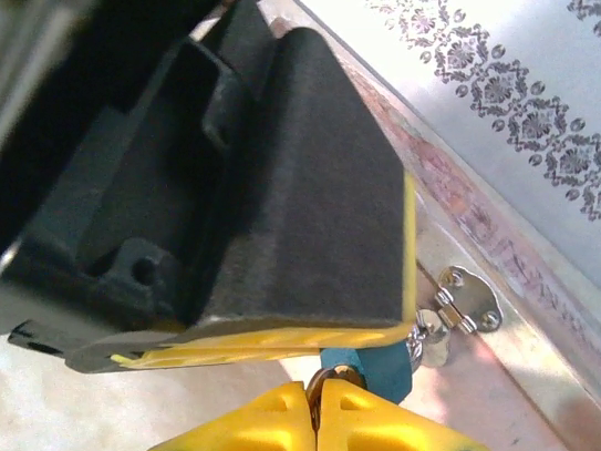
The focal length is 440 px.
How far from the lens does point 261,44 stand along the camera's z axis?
0.253 ft

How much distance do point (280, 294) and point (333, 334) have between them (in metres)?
0.018

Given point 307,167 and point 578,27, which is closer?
point 307,167

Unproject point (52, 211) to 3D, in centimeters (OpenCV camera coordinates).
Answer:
(-2.4, -0.1, 4.2)

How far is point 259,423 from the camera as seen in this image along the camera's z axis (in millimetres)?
71

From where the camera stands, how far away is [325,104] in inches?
2.95

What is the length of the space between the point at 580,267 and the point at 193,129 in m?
0.594

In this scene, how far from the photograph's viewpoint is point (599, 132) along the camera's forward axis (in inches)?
18.43

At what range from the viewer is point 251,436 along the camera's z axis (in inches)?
2.74

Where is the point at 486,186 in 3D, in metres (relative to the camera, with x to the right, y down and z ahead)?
(0.216, -0.045, 0.502)

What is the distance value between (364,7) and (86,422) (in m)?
0.532

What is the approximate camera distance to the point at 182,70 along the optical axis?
6.3 cm

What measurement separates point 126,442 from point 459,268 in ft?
0.486

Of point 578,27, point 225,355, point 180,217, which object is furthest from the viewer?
point 578,27

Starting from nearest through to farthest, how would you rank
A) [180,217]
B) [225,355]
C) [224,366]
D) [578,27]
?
[180,217]
[225,355]
[224,366]
[578,27]

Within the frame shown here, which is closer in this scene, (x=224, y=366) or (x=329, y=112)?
(x=329, y=112)

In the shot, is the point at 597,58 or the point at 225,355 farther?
the point at 597,58

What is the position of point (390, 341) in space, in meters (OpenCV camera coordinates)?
(0.019, 0.024, 0.089)

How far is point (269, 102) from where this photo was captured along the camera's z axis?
7.0 centimetres

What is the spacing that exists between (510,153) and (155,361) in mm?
538

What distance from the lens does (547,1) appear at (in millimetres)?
447

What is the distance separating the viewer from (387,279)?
72 mm
